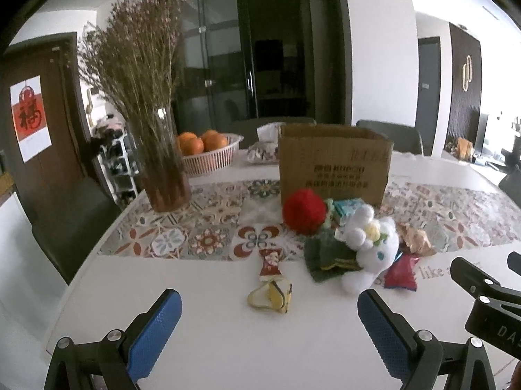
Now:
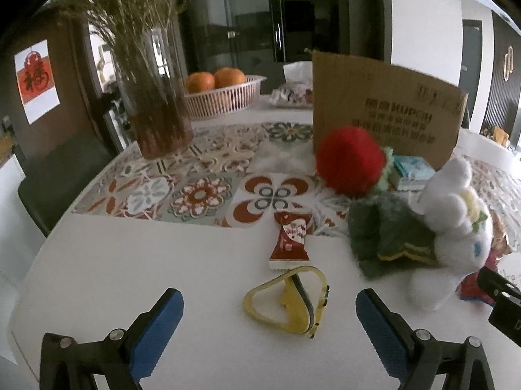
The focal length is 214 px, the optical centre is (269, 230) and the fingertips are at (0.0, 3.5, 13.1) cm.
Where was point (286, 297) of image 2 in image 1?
[270, 293]
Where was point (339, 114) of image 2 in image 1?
[297, 179]
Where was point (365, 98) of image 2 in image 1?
[314, 165]
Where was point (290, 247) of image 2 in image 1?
[270, 268]
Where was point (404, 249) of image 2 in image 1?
[335, 262]
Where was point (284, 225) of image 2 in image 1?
[265, 256]
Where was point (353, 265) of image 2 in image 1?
[308, 274]
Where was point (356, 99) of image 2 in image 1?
[307, 167]
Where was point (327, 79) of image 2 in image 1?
[287, 155]
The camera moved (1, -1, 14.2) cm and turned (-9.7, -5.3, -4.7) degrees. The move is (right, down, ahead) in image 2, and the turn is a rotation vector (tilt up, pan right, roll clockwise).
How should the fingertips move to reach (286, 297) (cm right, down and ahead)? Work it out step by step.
Same point in image 1: (270, 293)
Lens distortion: small
With the camera's turn undone = (270, 293) rotated by (9.7, 5.3, 4.7) degrees = (286, 256)
Parallax in y = 256 − 297 = -41 px
Pixels from centre = 256 − 230 = 26 px
Depth = (focal length × move down − pixels from centre × move ahead) ÷ parallax = (214 × (-1) − 26 × 14.2) ÷ (-41) = (-214 − 369.2) ÷ (-41) = -583.2 ÷ (-41) = 14.2 cm
Right of the camera ≈ 1.2 cm
Down from the camera ≈ 4.7 cm
From the fingertips = (right, down, depth) − fingertips = (1.2, 4.7, 14.2) − (0.0, 3.5, 13.1) = (1.2, 1.2, 1.1) cm
Would closing now pinch that exact spot? maybe
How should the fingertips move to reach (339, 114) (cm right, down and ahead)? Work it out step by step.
Same point in image 1: (297, 179)
Lens distortion: too large to triangulate
Depth by eye ≈ 24.3 cm
Right of the camera ≈ 9.3 cm
Down from the camera ≈ -15.3 cm
From the fingertips = (right, down, depth) − fingertips = (9.3, -15.3, 24.3) − (0.0, 3.5, 13.1) = (9.3, -18.8, 11.2) cm
Would closing now pinch that exact spot? no
